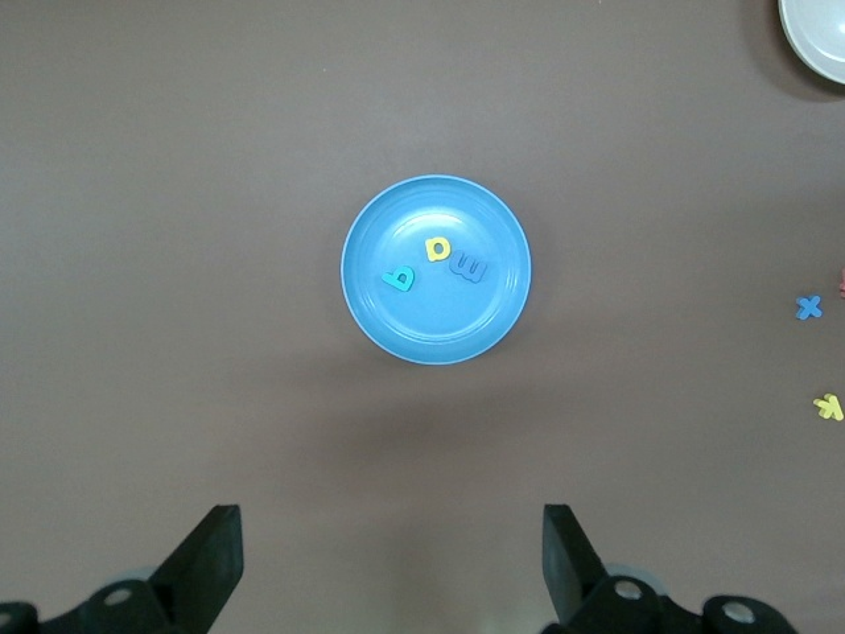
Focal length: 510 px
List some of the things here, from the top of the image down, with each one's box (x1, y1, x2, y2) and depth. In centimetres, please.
1. blue plate: [341, 174, 531, 365]; 54.9 cm
2. teal letter: [382, 265, 415, 292]; 55.2 cm

